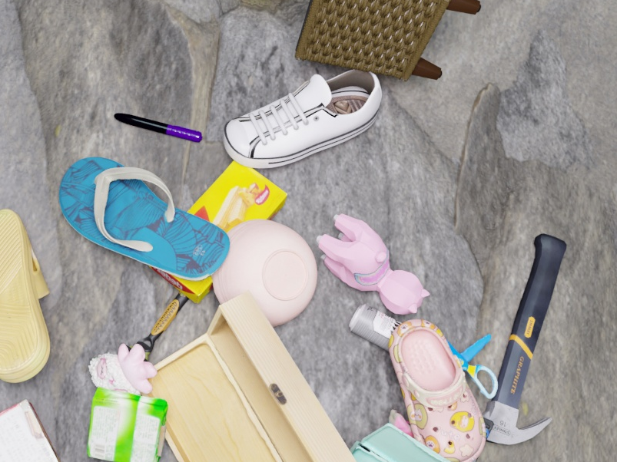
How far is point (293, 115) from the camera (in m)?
0.955
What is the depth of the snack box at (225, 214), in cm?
98.8
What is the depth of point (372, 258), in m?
0.931
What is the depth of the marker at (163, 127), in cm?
104.1
